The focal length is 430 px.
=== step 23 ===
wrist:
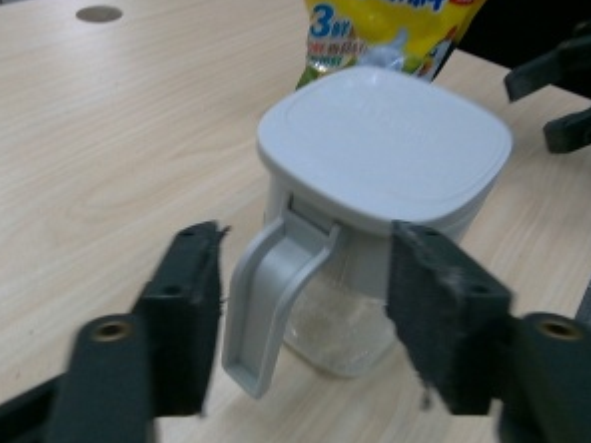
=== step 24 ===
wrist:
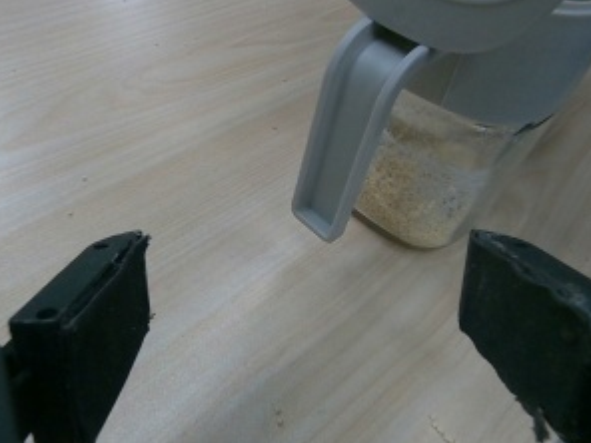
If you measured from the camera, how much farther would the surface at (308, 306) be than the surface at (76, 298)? 10.0 centimeters.
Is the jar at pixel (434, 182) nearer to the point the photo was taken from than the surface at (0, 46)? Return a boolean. True
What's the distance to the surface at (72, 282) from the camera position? 7.2 centimeters.
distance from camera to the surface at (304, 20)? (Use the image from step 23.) 52.0 centimeters.
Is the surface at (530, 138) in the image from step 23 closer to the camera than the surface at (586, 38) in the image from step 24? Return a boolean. False
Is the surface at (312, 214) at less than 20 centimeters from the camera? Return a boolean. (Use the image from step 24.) True
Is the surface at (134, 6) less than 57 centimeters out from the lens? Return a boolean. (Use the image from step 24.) True
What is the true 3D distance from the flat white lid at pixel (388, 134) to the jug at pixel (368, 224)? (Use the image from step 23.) 4.2 centimeters.
